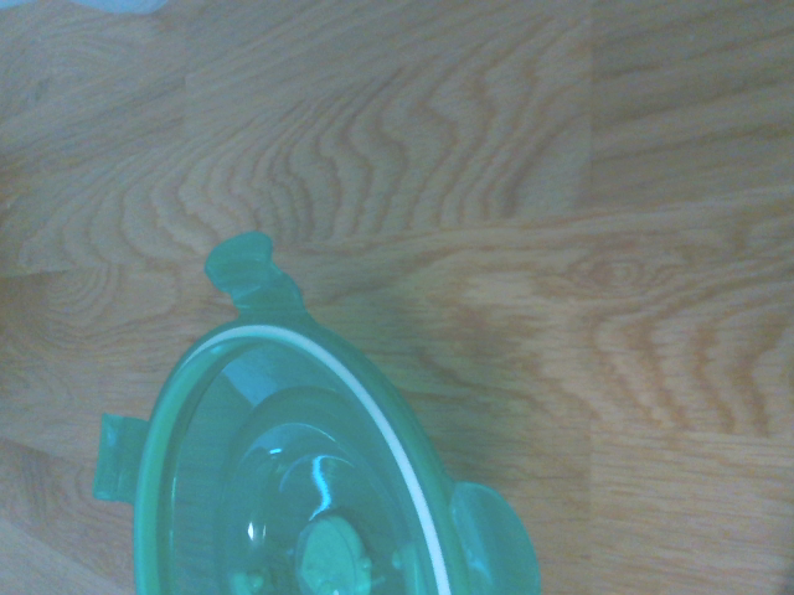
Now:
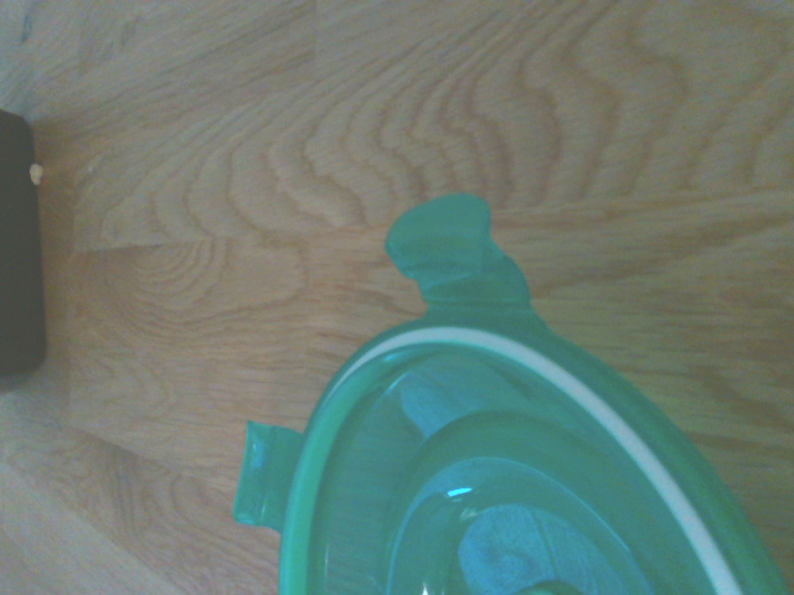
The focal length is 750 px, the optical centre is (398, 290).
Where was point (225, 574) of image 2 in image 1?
[118, 545]
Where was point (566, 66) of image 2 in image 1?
[342, 142]
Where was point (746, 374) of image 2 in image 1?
[440, 351]
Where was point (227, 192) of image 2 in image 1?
[120, 227]
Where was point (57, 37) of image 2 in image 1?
out of view
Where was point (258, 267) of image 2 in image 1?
[144, 287]
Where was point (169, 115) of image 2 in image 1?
[74, 162]
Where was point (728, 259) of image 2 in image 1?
[430, 276]
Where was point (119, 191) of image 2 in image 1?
[33, 225]
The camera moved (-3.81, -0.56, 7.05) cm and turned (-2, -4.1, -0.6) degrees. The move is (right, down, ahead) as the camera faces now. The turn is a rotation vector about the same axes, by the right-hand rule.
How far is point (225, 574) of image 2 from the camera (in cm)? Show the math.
In image 1: (118, 545)
Lens distortion: small
Corrected for the turn = (118, 545) rotated by (2, 4.1, 0.6) degrees = (178, 508)
Parallax in y = 508 − 574 = -66 px
Pixels from centre = 508 − 290 = 218 px
Depth = (focal length × move down − pixels from centre × move ahead) ÷ parallax = (750 × (-0.56) − 218 × 7.05) ÷ (-66) = (-420 − 1536.9) ÷ (-66) = -1956.9 ÷ (-66) = 29.7 cm
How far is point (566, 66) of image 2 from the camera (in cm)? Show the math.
In image 1: (342, 142)
Lens distortion: small
Corrected for the turn = (342, 142) rotated by (2, 4.1, 0.6) degrees = (397, 115)
Parallax in x = 397 − 566 = -169 px
Pixels from centre = 397 − 398 = -1 px
Depth = (focal length × move right − pixels from centre × move ahead) ÷ parallax = (750 × (-3.81) − (-1) × 7.05) ÷ (-169) = (-2857.5 − (-7.05)) ÷ (-169) = -2850.45 ÷ (-169) = 16.9 cm
